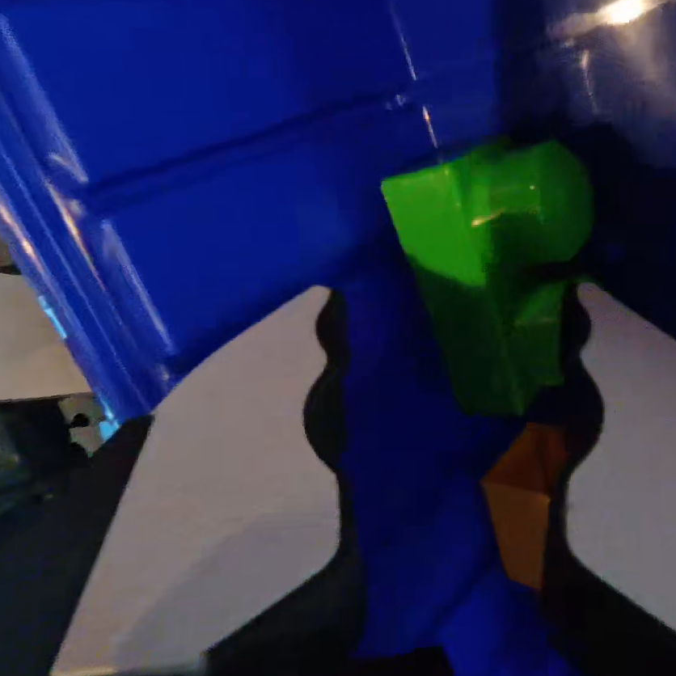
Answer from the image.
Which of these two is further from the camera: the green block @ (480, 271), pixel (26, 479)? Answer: pixel (26, 479)
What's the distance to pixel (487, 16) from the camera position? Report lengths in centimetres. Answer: 14.7 cm
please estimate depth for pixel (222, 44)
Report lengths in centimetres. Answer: 13.5 cm
